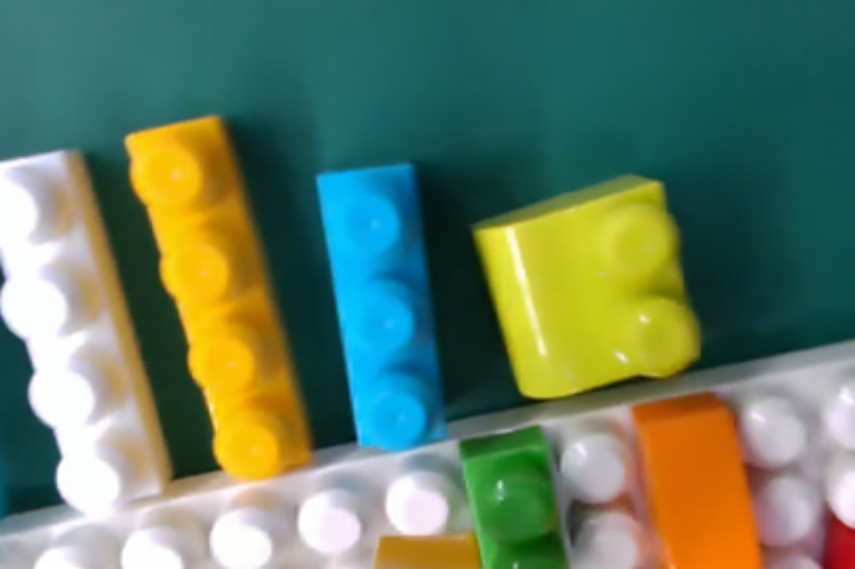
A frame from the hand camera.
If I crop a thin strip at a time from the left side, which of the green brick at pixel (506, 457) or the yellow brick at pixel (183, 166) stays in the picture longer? the green brick
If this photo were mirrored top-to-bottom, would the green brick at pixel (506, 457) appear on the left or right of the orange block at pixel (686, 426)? left
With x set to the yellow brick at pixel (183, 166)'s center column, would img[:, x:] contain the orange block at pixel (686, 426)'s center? yes
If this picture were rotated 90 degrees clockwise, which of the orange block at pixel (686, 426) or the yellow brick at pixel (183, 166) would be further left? the orange block
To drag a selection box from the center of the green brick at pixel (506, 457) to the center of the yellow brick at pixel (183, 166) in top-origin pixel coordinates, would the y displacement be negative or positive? negative
